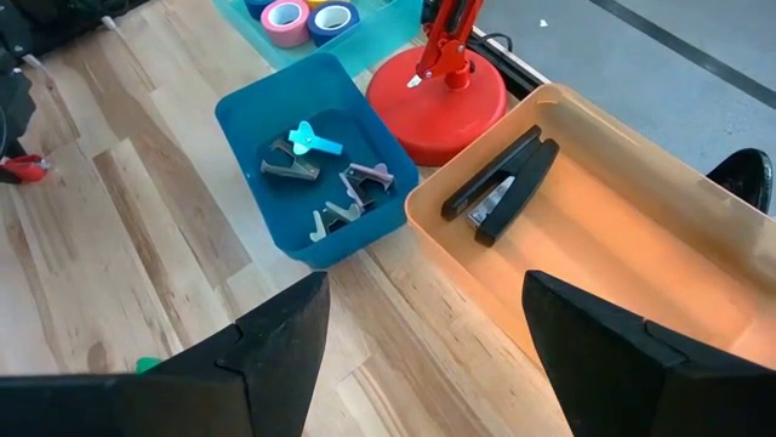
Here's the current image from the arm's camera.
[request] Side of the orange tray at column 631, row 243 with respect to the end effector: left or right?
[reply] The orange tray at column 631, row 243? right.
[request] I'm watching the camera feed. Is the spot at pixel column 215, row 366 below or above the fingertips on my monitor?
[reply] In the camera image, the spot at pixel column 215, row 366 is below the fingertips.
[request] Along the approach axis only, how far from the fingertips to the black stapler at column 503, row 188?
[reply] About 23.8 centimetres, forward only.
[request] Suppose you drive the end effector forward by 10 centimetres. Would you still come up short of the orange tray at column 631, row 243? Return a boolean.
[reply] true
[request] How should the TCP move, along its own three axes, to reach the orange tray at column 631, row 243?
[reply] Move 19.4 centimetres to the right, 8.3 centimetres down and 21.6 centimetres forward.
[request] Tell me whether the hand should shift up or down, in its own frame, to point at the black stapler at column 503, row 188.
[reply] Move the gripper down.
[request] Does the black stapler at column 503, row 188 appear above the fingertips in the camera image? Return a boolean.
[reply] True.
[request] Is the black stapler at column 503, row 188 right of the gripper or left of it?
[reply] The black stapler at column 503, row 188? right.
